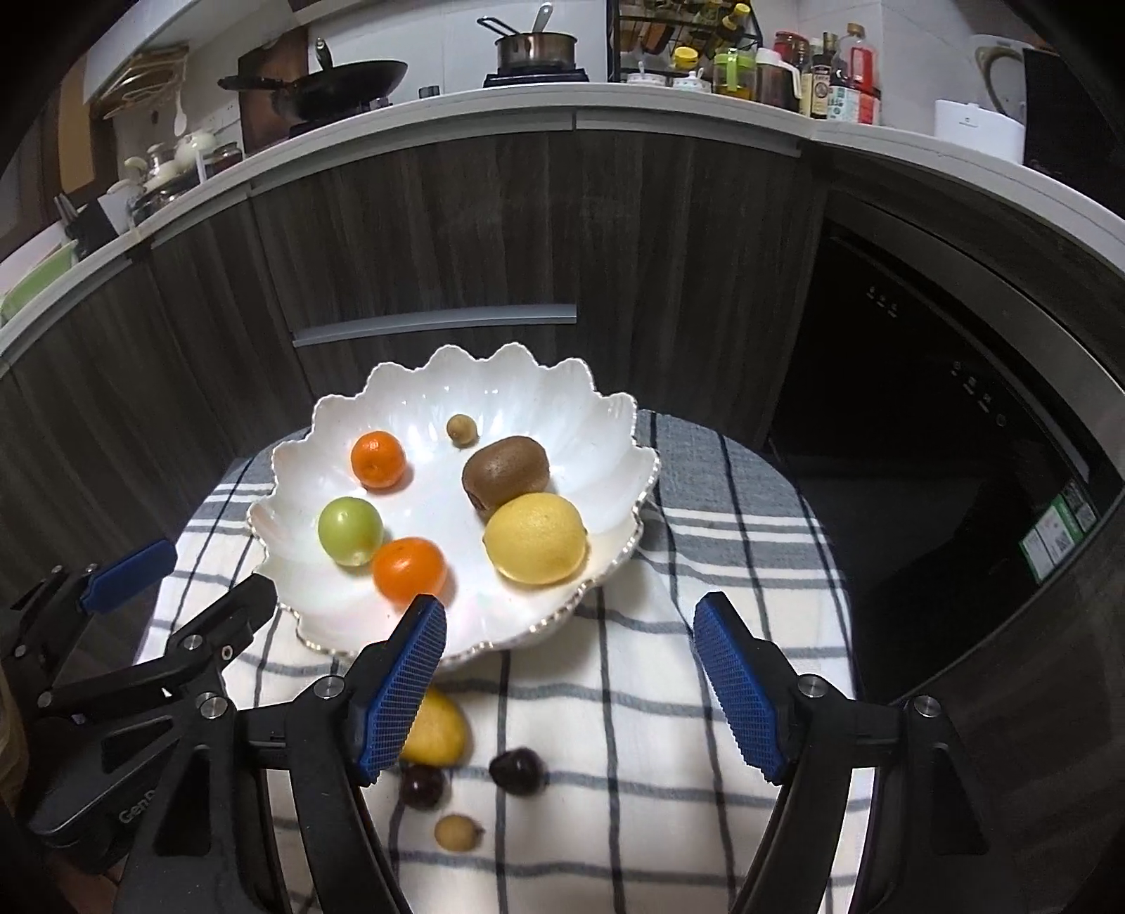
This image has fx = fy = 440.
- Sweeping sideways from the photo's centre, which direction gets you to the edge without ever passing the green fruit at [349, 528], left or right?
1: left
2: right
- 2
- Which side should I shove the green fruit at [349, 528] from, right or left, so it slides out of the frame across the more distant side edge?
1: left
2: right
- 1
